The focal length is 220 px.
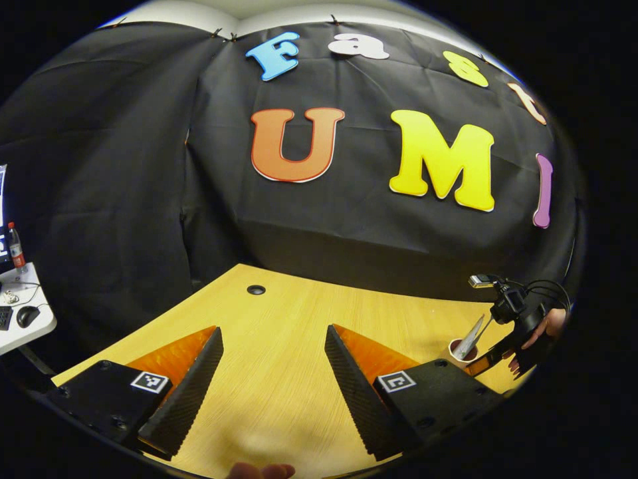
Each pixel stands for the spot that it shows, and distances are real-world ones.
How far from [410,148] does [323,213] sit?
13.44 inches

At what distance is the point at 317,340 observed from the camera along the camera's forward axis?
0.391 meters

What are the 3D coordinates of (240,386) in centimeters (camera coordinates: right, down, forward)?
(-11.0, 26.3, 24.2)

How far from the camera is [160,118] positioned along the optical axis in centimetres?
45.4

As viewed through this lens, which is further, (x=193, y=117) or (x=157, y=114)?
(x=193, y=117)

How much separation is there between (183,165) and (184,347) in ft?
2.429

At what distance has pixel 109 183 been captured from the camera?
1.252ft

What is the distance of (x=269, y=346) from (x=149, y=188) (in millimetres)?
645

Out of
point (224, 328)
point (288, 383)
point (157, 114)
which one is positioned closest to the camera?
point (288, 383)

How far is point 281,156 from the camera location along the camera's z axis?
598mm

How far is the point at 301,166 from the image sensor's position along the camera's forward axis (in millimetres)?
596

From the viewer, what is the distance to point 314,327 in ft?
1.411

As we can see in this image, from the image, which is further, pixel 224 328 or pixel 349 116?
pixel 349 116

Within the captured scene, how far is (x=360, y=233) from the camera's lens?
0.606 metres

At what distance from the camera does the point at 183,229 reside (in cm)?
66.6

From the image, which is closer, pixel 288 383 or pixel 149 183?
pixel 288 383

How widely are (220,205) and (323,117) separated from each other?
0.469 meters

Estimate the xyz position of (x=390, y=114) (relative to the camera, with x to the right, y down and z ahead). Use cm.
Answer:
(23.4, -41.9, 51.0)

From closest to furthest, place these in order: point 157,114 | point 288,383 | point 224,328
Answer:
point 288,383, point 224,328, point 157,114

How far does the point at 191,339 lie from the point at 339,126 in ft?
2.150

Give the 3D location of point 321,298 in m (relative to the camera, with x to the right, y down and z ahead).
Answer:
(0.010, 0.180, 0.557)

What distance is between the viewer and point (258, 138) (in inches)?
23.39

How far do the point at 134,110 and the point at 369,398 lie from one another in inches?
34.00
